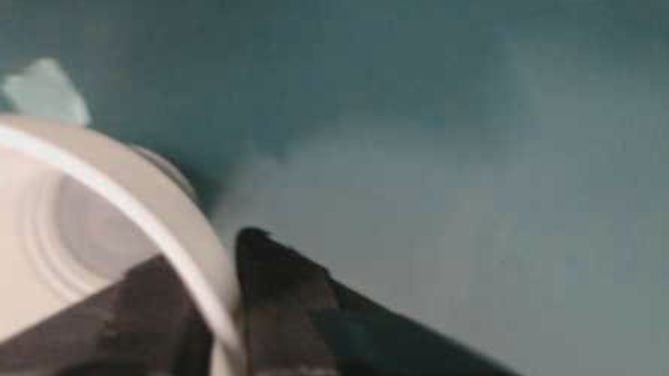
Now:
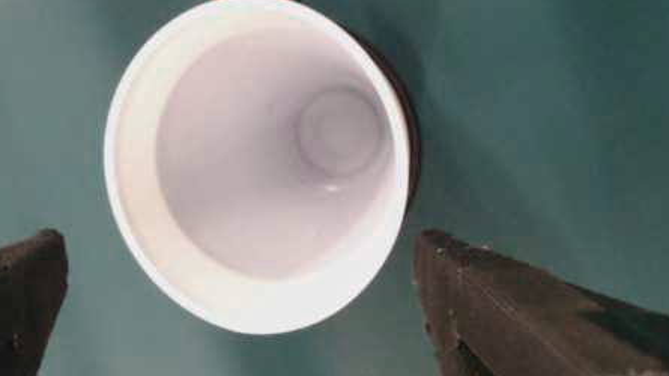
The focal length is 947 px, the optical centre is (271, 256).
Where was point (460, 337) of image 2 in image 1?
on the gripper
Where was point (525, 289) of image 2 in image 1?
on the gripper
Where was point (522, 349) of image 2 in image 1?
on the gripper
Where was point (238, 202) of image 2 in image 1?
out of view
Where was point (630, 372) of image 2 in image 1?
on the gripper
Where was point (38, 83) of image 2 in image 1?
out of view
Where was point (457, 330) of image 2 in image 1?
on the gripper
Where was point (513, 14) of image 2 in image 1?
out of view
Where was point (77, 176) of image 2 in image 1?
out of view
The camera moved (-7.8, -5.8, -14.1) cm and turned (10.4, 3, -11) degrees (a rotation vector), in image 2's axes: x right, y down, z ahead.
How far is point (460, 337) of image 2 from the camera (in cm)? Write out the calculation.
Same point in image 1: it moves with the camera, so can't triangulate
Depth by eye ≈ 11.2 cm
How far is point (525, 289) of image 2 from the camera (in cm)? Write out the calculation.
Same point in image 1: it moves with the camera, so can't triangulate
Depth by eye ≈ 9.3 cm
